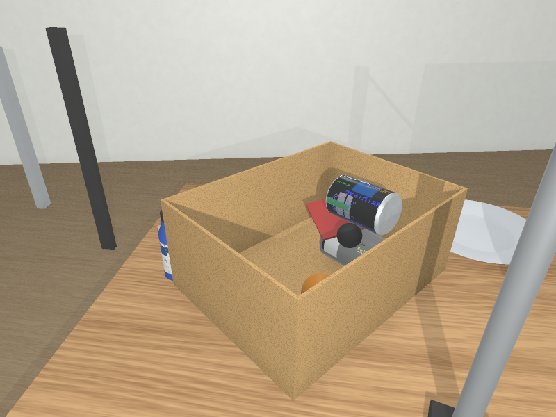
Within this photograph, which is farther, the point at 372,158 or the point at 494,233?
the point at 494,233

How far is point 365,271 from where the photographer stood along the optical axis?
0.505 metres

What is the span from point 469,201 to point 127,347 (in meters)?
0.804

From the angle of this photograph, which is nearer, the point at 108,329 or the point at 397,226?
the point at 108,329

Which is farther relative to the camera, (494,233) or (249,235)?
(494,233)

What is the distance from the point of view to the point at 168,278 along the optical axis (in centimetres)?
70.5

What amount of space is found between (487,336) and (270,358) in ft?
0.853

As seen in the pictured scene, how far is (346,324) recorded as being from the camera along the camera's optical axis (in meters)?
0.526

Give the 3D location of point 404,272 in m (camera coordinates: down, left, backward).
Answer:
(0.098, -0.194, -0.603)

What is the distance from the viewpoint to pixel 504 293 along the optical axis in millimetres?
353

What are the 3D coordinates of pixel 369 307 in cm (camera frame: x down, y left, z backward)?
(14.0, -12.9, -55.9)

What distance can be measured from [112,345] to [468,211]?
0.787 metres

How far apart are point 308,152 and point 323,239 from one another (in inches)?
7.90

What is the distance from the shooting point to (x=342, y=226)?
66.5 cm

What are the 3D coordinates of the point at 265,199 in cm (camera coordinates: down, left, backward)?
(-1.7, 2.5, -76.7)

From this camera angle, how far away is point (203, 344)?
0.580 meters

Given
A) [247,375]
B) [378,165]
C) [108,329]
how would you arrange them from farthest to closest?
[378,165] → [108,329] → [247,375]

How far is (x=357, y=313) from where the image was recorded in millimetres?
538

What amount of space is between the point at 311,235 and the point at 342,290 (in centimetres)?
35.1

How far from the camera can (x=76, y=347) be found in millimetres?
572

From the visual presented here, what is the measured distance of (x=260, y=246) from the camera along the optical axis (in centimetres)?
79.3

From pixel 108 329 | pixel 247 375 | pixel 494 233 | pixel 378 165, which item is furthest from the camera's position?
pixel 494 233

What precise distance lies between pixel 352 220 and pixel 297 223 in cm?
22.3
